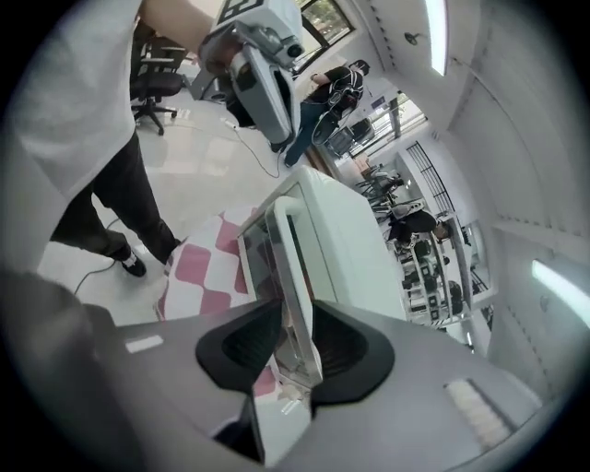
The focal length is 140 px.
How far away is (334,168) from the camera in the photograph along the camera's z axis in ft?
9.555

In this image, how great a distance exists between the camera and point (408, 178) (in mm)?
4237

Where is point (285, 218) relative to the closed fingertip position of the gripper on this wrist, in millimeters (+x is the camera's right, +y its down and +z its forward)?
(-8, -65, 40)

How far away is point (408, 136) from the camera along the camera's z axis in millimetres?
3810

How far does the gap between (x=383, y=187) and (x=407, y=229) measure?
7.456 feet

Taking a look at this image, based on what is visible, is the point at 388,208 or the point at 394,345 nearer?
the point at 394,345

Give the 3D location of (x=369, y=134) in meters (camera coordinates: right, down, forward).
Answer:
(2.017, -2.762, 3.296)

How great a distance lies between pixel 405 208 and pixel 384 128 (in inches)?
165.37

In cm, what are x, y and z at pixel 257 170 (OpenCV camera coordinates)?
(-49.9, -72.2, 156.5)

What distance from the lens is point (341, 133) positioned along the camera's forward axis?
2.924 meters

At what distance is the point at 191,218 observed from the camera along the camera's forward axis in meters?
0.881

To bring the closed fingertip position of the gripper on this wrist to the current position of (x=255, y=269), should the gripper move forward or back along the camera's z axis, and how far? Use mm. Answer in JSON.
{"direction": "forward", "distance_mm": 192}

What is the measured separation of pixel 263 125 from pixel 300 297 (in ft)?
0.552

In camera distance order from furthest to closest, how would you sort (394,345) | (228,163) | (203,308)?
(228,163) > (203,308) > (394,345)

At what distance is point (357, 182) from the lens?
3.791 metres

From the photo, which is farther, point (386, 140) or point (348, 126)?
point (386, 140)

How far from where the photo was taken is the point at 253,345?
6.3cm

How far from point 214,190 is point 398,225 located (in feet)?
6.746

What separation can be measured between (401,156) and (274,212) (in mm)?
6382

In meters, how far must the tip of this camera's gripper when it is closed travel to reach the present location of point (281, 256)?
0.044

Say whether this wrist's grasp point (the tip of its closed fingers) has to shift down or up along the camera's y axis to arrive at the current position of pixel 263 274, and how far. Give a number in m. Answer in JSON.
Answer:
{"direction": "down", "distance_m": 0.043}

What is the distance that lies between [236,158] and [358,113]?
3.256 m

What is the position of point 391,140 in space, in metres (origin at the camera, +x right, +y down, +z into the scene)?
(3.467, -3.366, 4.136)

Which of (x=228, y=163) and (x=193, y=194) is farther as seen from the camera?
(x=228, y=163)

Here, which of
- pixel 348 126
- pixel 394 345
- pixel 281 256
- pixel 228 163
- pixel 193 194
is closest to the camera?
pixel 394 345

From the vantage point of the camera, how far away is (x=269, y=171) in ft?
5.564

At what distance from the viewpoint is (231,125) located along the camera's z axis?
1.510 m
